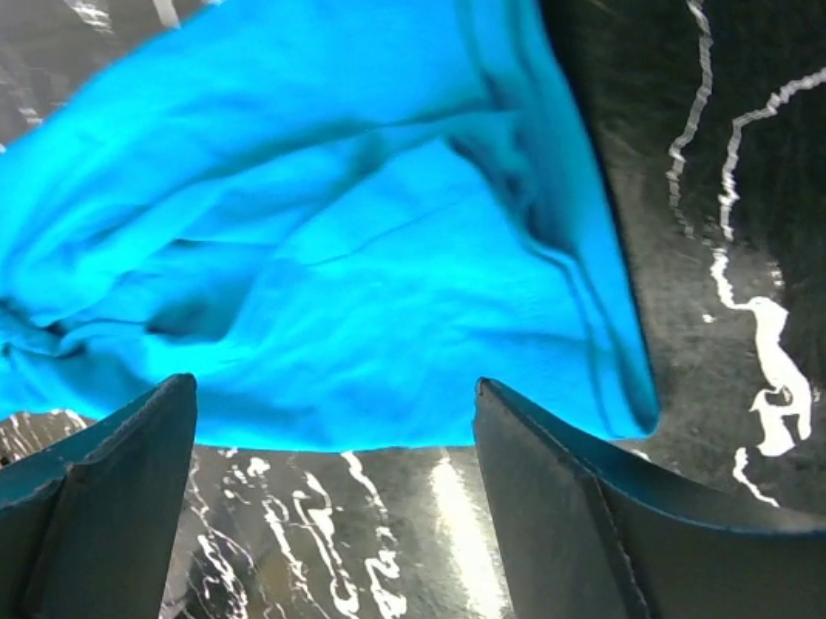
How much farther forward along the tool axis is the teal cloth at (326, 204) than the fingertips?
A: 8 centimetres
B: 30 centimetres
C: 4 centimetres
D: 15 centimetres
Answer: A
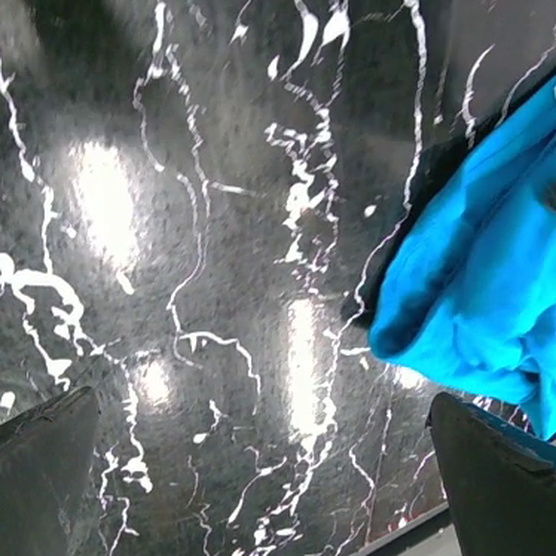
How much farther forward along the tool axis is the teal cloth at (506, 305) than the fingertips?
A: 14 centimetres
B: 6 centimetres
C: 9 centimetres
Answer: C
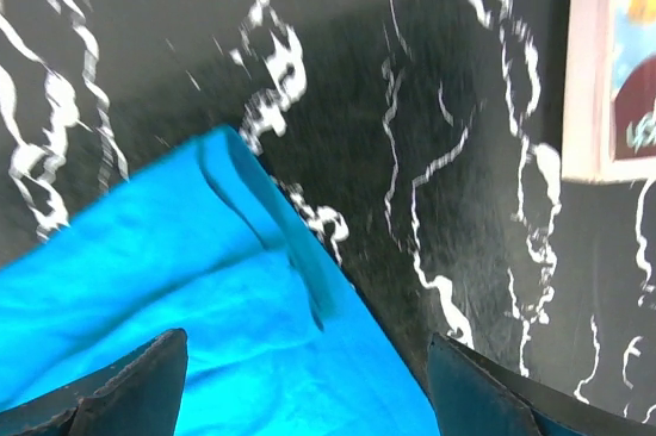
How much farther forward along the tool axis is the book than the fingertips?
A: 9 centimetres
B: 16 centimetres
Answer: A
